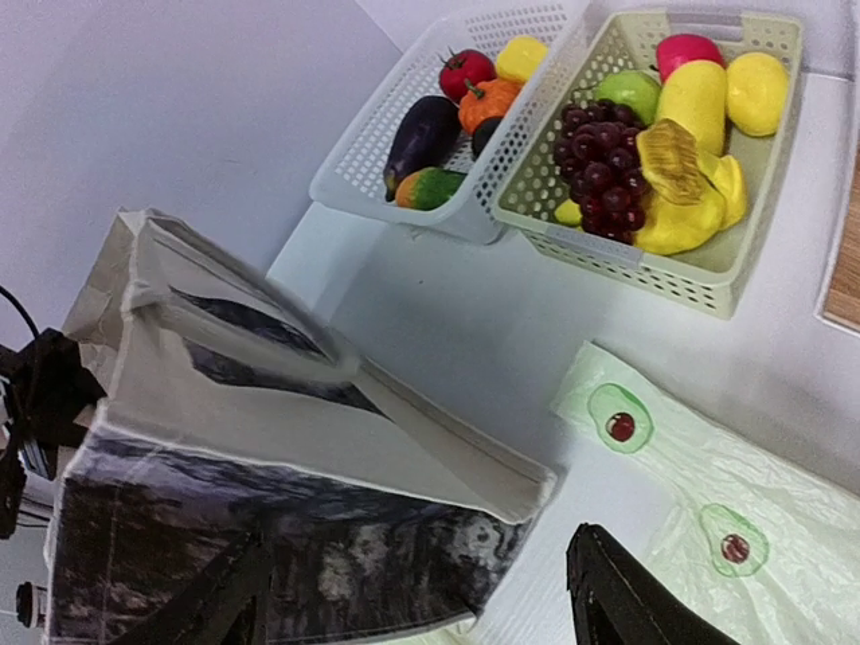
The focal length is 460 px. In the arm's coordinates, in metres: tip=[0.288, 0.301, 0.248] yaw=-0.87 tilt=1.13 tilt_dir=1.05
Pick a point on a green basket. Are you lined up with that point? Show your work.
Green basket: pixel (706, 278)
Going straight down, the gripper lands at: (632, 553)
Gap right in the picture: about 0.092 m
Gap up in the picture: about 0.142 m
Picture right, in the arm's axes = (cos(yaw), sin(yaw)) = (cos(-0.87), sin(-0.87)) = (0.645, -0.764)
Picture up, in the arm's axes = (-sin(yaw), cos(yaw)) = (0.764, 0.645)
Move = gap right * picture right + gap up * picture up = 0.092 * (0.645, -0.764) + 0.142 * (0.764, 0.645) = (0.168, 0.021) m
New position = tip + move = (0.288, 0.301) + (0.168, 0.021) = (0.456, 0.322) m
Length of the move = sqrt(0.168^2 + 0.021^2) = 0.169 m
Lined up (within 0.02 m)? 0.169 >= 0.02, so no
